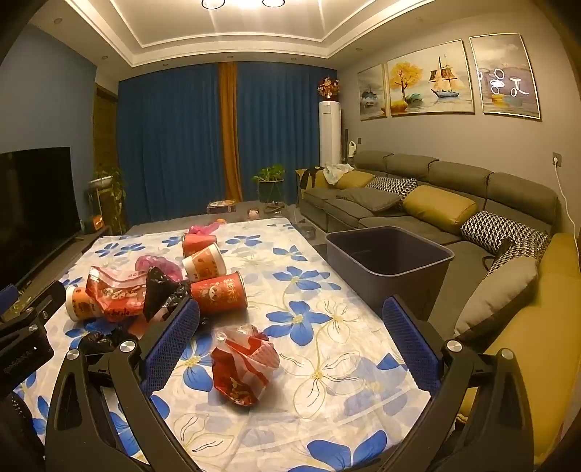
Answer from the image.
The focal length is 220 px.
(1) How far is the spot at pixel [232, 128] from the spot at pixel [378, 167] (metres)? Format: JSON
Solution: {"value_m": 2.198}
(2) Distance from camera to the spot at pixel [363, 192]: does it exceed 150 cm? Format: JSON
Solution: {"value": true}
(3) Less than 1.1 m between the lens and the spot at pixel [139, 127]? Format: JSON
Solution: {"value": false}
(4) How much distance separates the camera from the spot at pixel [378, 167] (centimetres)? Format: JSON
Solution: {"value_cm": 250.0}
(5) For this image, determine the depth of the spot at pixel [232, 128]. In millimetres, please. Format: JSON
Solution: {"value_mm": 3087}
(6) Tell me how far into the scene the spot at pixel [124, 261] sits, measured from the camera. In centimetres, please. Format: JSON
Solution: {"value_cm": 52.8}
